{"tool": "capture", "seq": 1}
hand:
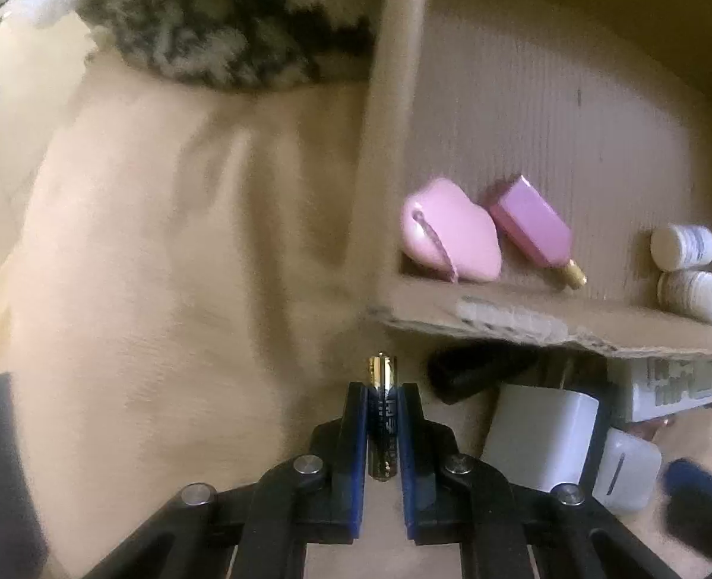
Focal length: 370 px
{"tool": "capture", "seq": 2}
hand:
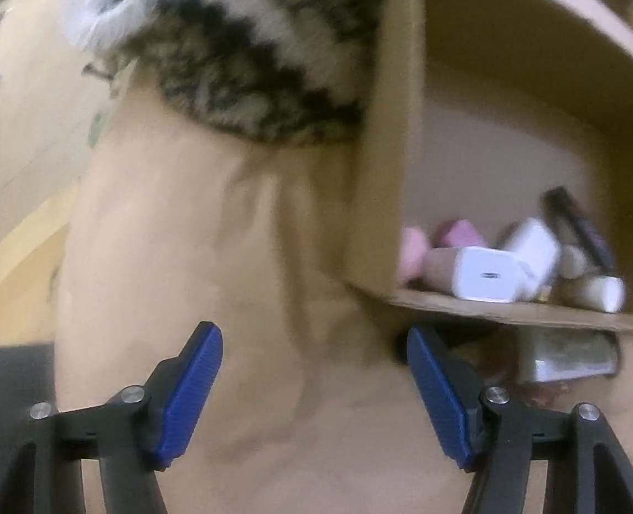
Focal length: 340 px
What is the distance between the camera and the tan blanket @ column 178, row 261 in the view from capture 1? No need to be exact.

6 inches.

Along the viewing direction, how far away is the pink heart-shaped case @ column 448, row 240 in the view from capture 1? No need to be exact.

5 inches.

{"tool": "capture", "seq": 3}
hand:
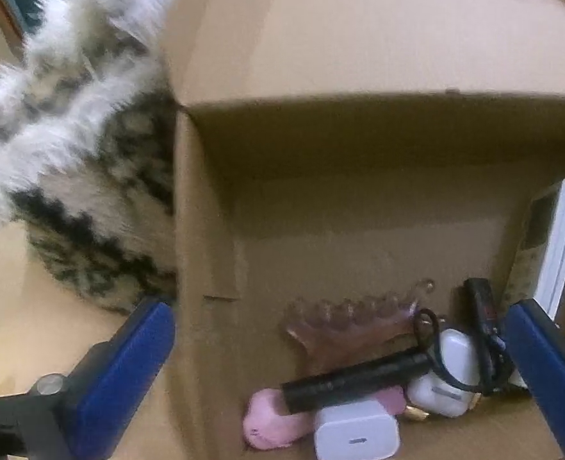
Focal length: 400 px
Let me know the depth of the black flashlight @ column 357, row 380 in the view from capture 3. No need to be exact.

8 inches.

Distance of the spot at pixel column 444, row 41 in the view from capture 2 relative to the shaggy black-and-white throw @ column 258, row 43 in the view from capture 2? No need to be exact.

5 inches.

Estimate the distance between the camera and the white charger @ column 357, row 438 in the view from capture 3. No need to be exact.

7 inches.

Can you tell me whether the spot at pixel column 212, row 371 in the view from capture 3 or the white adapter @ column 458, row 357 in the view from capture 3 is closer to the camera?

The spot at pixel column 212, row 371 in the view from capture 3.

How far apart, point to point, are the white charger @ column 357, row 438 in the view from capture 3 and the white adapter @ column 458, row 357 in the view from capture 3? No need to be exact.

3 inches.

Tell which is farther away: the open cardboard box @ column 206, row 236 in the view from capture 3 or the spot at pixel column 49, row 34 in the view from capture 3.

The spot at pixel column 49, row 34 in the view from capture 3.

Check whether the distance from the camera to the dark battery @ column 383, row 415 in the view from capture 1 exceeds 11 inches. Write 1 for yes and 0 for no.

0

